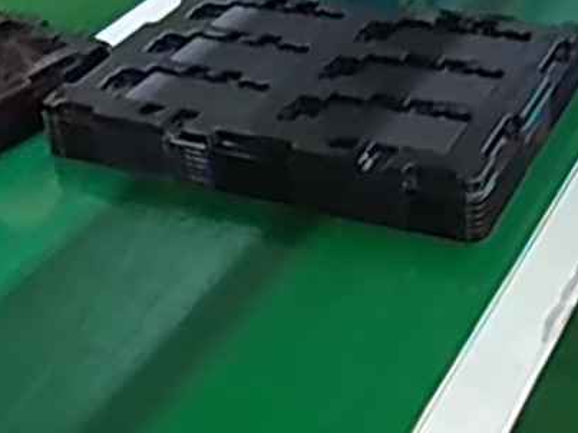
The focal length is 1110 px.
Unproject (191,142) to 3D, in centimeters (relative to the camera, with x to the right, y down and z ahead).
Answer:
(-6.9, -5.2, 77.4)

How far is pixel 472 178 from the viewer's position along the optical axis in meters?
0.694

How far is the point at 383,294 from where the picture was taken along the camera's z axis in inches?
28.08

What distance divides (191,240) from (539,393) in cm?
26.3

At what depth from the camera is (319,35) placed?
89.2 centimetres

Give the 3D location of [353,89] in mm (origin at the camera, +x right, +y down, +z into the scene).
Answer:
(46, -92, 807)

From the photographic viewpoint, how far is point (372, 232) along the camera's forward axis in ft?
2.394

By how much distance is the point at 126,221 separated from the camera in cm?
77.5

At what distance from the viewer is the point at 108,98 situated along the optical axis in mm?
819

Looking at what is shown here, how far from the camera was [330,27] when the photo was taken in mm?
905

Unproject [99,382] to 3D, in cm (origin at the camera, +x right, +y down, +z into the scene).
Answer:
(-10.9, 9.5, 63.0)

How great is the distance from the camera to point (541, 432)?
558 millimetres

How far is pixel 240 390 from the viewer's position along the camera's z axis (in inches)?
25.62

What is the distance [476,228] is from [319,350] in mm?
127

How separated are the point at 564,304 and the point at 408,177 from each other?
0.126 meters
